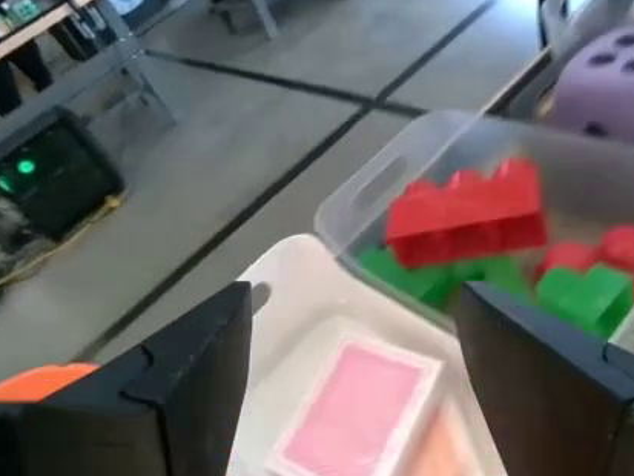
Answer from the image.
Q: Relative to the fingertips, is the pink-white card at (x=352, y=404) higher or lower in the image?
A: In the image, the pink-white card at (x=352, y=404) appears lower than the fingertips.
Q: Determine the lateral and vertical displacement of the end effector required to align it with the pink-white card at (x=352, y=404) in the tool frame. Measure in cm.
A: It's 1.0 centimeters right and 13.9 centimeters down in the gripper's frame.
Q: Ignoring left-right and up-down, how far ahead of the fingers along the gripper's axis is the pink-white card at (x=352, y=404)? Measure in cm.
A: Around 13.1 centimeters forward.
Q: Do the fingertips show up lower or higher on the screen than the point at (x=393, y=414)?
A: In the frame, the fingertips appear higher than the point at (x=393, y=414).
